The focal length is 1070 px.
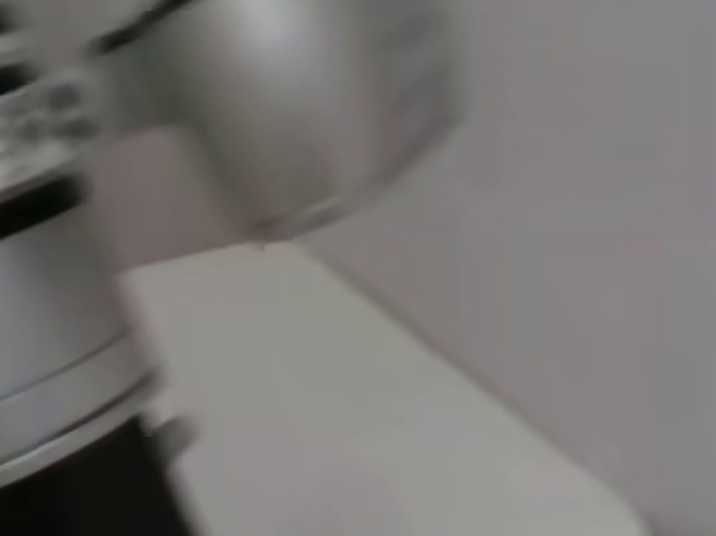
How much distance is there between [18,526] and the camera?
233 mm

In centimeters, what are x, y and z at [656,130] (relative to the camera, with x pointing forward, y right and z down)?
(45.7, 12.4, -5.7)

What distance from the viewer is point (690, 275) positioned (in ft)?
1.517

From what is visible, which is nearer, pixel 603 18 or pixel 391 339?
pixel 603 18

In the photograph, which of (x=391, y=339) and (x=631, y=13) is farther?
(x=391, y=339)

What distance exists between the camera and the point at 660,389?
0.499 metres

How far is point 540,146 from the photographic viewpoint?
52.5 cm

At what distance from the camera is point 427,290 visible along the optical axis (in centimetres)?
65.0

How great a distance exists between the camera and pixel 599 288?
0.515 meters

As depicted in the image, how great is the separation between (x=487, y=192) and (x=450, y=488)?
0.514ft

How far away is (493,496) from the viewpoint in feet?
1.792

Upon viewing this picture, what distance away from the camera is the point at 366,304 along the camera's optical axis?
2.352ft

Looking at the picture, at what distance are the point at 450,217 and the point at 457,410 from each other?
11.0 cm

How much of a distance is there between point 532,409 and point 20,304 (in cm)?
40.7

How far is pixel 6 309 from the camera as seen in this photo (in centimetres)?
22.5

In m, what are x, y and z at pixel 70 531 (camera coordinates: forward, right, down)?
(0.234, -0.064, 0.058)

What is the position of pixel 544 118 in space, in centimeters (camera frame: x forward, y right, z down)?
(51.7, 8.8, -7.1)

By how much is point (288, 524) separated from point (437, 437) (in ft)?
0.353

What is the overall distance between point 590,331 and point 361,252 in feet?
0.703

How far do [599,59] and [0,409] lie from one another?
33.0 cm
